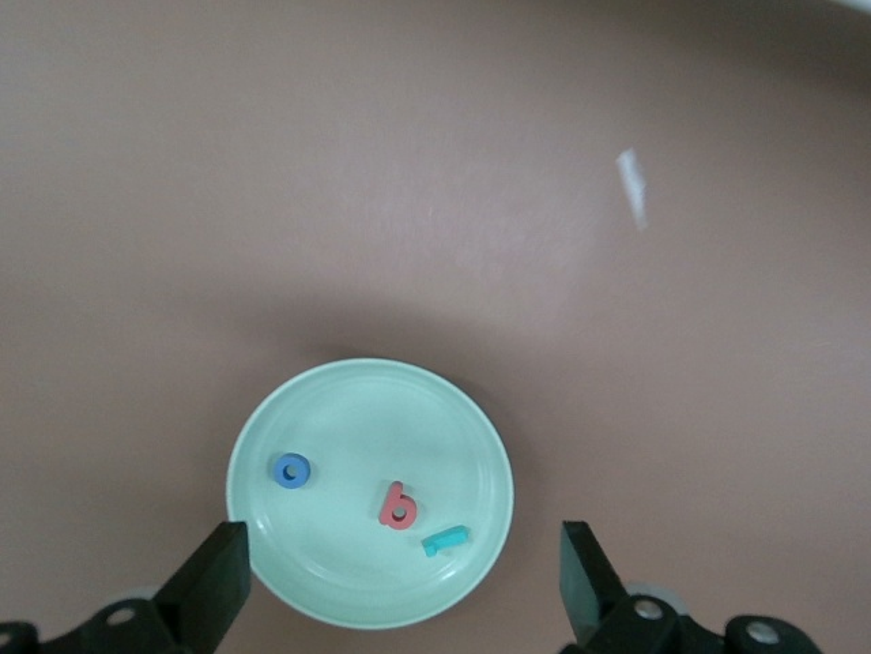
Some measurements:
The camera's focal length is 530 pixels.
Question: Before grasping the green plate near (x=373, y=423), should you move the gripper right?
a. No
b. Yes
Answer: a. No

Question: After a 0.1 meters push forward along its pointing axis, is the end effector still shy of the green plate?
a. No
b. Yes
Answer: b. Yes

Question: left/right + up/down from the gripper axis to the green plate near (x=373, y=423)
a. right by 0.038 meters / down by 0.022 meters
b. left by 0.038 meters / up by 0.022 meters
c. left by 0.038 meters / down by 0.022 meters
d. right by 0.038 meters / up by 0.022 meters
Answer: c. left by 0.038 meters / down by 0.022 meters

